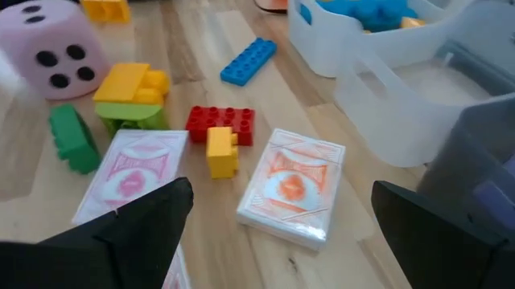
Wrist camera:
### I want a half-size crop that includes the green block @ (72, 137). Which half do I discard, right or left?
right

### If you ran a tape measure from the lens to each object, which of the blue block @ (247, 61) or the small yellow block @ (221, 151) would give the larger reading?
the blue block

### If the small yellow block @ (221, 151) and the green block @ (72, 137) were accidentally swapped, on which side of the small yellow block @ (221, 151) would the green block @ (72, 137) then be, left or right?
right

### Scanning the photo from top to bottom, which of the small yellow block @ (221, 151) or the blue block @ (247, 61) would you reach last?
the small yellow block

